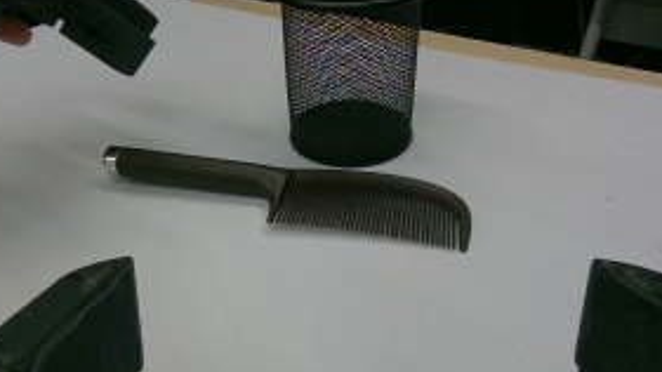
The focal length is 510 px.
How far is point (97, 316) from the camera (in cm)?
7.4
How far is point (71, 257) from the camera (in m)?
0.27
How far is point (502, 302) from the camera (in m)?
0.23
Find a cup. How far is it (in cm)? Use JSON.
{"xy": [349, 5], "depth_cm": 25.4}
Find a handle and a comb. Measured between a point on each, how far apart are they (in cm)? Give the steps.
Handle: pixel (156, 168), depth ≈ 30.1 cm
Comb: pixel (349, 201), depth ≈ 28.5 cm
Gap in the image plane ≈ 11.4 cm
Depth gap = 30.1 - 28.5 = 1.6 cm
Distance = √(gap in the image plane² + depth gap²) = √(11.4² + 1.6²) = 11.5 cm
